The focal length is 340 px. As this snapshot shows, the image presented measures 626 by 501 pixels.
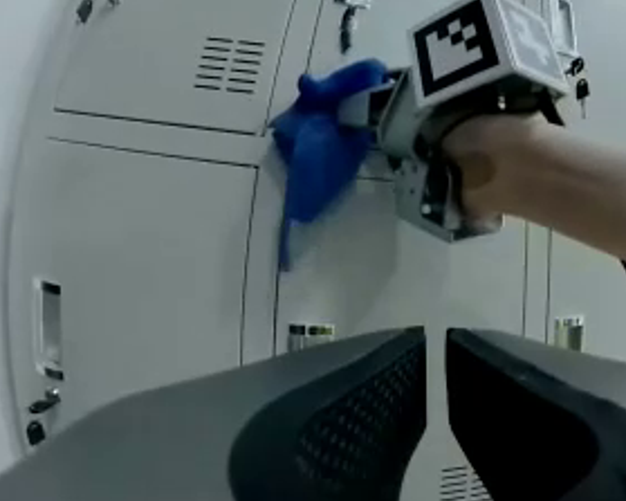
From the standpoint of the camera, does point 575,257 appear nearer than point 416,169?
No

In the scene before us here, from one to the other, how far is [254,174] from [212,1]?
0.688ft

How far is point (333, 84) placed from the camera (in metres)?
0.281

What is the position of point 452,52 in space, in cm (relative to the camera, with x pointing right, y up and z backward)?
(7.6, 11.5, -16.3)

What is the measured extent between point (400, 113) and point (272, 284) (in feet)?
0.683

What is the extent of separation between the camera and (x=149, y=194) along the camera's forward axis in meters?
0.355

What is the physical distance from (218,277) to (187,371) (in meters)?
0.103

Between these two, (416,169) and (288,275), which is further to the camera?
(288,275)

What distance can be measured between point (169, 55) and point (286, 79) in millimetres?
137

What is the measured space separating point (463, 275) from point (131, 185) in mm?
351

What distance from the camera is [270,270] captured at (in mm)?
348

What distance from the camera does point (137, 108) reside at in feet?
1.156

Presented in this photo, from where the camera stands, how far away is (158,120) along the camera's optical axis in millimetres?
350

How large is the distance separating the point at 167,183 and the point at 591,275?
0.478m

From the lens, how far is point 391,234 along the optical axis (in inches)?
13.15

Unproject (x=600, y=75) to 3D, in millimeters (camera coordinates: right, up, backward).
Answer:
(368, 220, -292)

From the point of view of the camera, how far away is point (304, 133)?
0.991 feet

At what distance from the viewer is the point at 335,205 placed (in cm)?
33.7

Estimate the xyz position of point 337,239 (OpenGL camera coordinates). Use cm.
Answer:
(2.3, 1.0, -33.9)

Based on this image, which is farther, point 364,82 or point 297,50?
point 297,50

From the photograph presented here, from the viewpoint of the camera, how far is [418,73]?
0.183 meters
